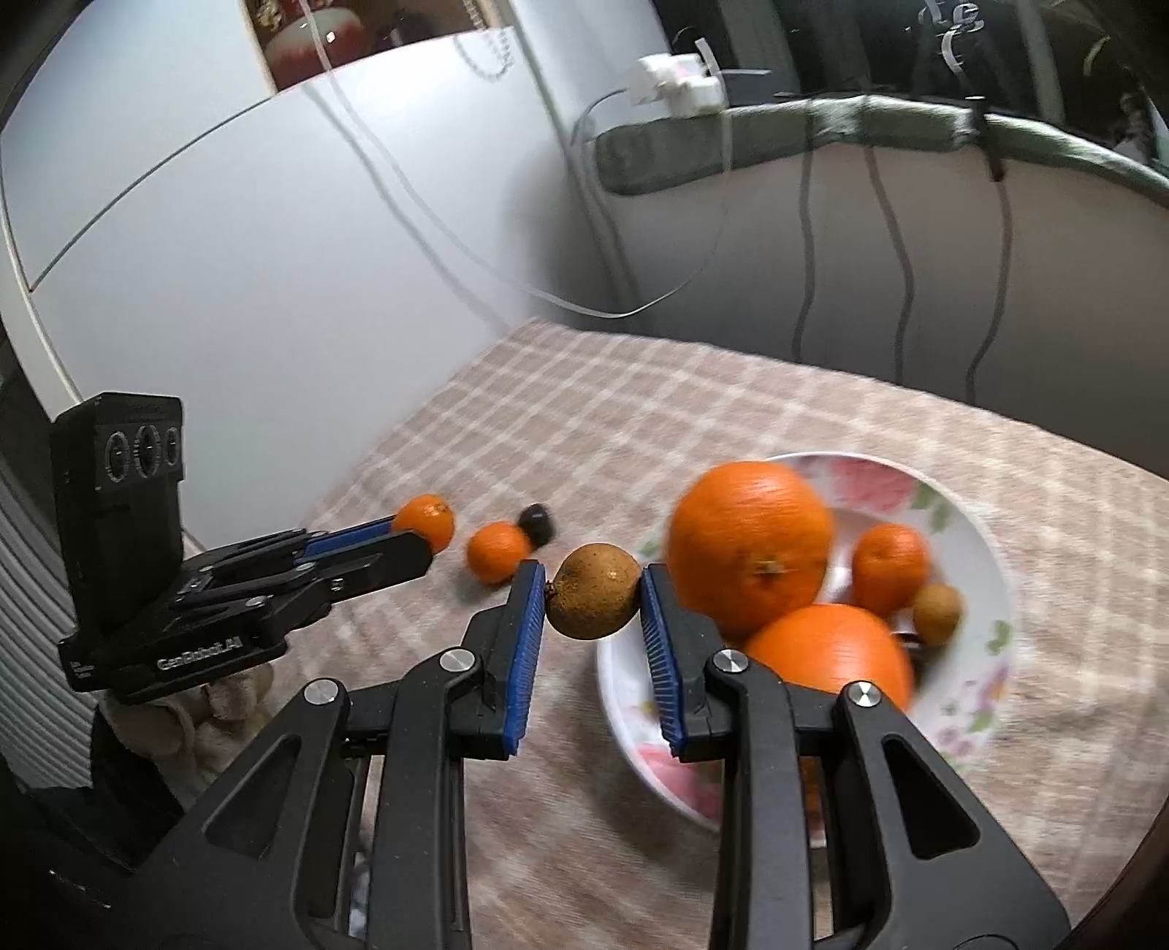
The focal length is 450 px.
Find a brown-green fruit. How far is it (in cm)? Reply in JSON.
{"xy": [590, 601], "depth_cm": 11.7}
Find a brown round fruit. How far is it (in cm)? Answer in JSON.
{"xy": [939, 605], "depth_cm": 12.6}
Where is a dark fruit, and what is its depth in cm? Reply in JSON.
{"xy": [533, 522], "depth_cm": 26.7}
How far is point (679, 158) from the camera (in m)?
0.39
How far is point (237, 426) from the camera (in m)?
0.34
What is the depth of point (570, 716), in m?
0.18
